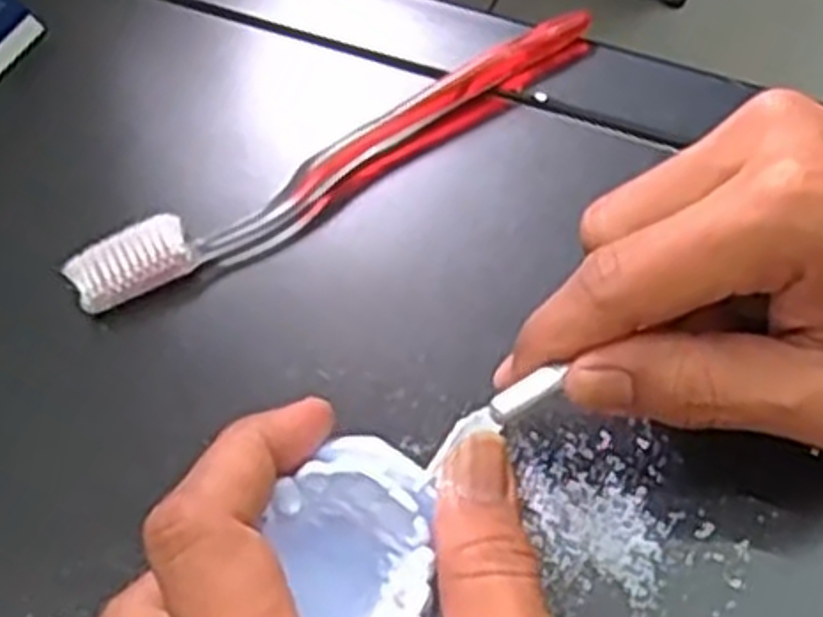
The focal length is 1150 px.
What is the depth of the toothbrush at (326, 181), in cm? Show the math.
Edge pixels: (75, 295), (588, 44)
Actual size across the line of sight ≈ 19.2 cm
Size in pixels = sqrt((588 - 75)^2 + (295 - 44)^2) = 571 px
Depth = focal length * actual size / size in pixels = 1150 * 19.2 / 571 = 38.7 cm
